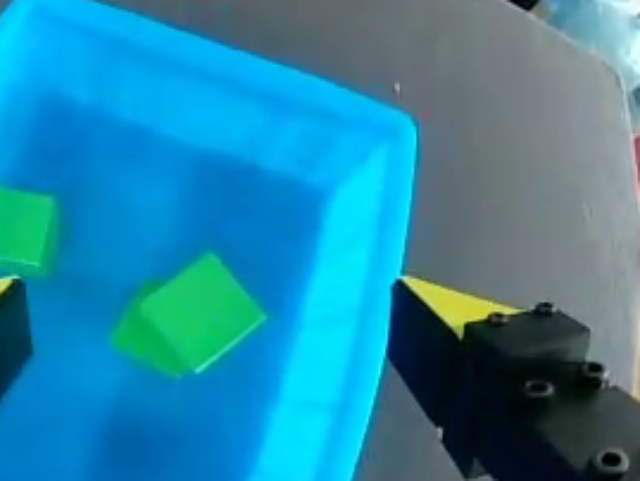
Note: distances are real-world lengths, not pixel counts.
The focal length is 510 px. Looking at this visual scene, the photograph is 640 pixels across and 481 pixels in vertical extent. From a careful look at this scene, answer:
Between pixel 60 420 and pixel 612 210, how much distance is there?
1.175 feet

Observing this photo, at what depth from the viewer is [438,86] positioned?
11.74 inches

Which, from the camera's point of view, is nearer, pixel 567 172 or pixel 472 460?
pixel 472 460

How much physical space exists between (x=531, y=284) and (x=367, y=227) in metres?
0.148

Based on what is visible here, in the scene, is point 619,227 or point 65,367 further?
point 619,227

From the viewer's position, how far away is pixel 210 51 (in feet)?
0.570

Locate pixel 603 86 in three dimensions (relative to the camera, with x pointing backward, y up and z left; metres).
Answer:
(-0.363, 0.110, -0.244)

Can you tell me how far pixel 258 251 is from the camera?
228mm

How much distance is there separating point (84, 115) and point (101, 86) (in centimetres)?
2.3

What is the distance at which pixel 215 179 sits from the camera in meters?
0.229

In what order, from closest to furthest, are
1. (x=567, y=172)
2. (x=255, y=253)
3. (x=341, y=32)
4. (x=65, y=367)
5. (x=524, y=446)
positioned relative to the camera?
(x=524, y=446) < (x=65, y=367) < (x=255, y=253) < (x=341, y=32) < (x=567, y=172)

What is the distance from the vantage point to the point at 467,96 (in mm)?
304

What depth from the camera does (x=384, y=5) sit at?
303 mm

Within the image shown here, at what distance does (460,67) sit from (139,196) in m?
0.219

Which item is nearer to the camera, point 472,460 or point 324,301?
point 472,460

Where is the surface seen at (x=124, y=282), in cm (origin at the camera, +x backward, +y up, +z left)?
(-20.5, -2.0, 8.2)

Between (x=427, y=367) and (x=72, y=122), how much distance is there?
19.4 cm

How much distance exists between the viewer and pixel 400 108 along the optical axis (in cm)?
28.3

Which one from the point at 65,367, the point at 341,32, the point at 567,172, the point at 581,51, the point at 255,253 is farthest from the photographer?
the point at 581,51

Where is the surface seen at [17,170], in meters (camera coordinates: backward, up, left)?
(-0.197, 0.026, 0.135)

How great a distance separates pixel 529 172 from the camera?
305mm

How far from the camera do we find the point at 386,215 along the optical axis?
181 millimetres

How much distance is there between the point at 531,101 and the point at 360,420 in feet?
0.860
